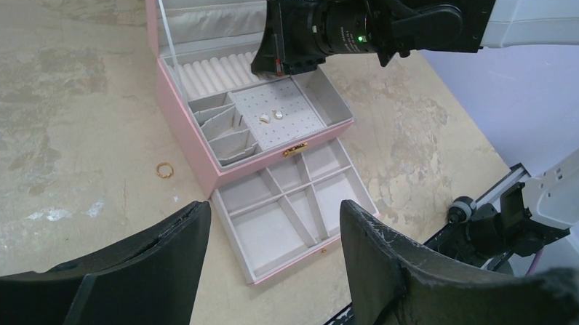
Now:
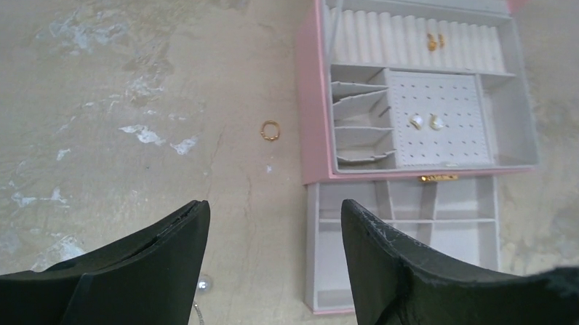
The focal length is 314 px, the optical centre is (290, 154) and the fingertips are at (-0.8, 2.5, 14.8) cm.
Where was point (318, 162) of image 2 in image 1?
[208, 171]
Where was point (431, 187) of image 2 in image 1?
[300, 161]
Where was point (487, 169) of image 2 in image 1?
[323, 130]
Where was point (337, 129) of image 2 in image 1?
[210, 142]
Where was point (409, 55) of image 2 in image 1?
[241, 79]
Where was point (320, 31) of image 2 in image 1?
[171, 82]
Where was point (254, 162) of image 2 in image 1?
[161, 198]
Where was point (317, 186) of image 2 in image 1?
[217, 192]
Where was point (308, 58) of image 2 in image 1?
[170, 105]
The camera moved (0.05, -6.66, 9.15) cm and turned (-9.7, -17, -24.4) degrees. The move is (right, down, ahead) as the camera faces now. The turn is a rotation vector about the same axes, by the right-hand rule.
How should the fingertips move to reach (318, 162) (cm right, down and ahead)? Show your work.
Same point in image 1: (208, 171)
Lens distortion: small
With the camera's turn undone = (208, 171) rotated by (9.7, 17, 24.4) degrees = (312, 104)
Parallax in y = 104 − 162 = -58 px
Pixels from centre = 104 − 154 = -50 px
Depth = (focal length × move down − pixels from centre × move ahead) ÷ parallax = (314 × (-6.66) − (-50) × 9.15) ÷ (-58) = (-2091.24 − (-457.5)) ÷ (-58) = -1633.74 ÷ (-58) = 28.2 cm
Right of the camera = (x − centre x) × depth ÷ focal length = (318 − 290) × 28.2 ÷ 314 = 2.5 cm
Down from the camera = (y − centre y) × depth ÷ focal length = (162 − 154) × 28.2 ÷ 314 = 0.7 cm
From the fingertips = (right, down, depth) − fingertips = (2.5, 0.7, 28.2) − (-0.8, 2.5, 14.8) = (3.3, -1.8, 13.4) cm
If I closed now, would that point be between the fingertips? no
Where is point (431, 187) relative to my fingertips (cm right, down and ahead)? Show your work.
Same point in image 1: (300, 161)
Lens distortion: small
With the camera's turn undone = (300, 161) rotated by (9.7, 17, 24.4) degrees = (402, 132)
Parallax in y = 132 − 187 = -55 px
Pixels from centre = 132 − 154 = -22 px
Depth = (focal length × move down − pixels from centre × move ahead) ÷ parallax = (314 × (-6.66) − (-22) × 9.15) ÷ (-55) = (-2091.24 − (-201.3)) ÷ (-55) = -1889.94 ÷ (-55) = 34.4 cm
Right of the camera ≈ 15.6 cm
Down from the camera ≈ 3.6 cm
From the fingertips = (right, down, depth) − fingertips = (15.6, 3.6, 34.4) − (-0.8, 2.5, 14.8) = (16.4, 1.1, 19.6) cm
If I closed now, would that point be between the fingertips? no
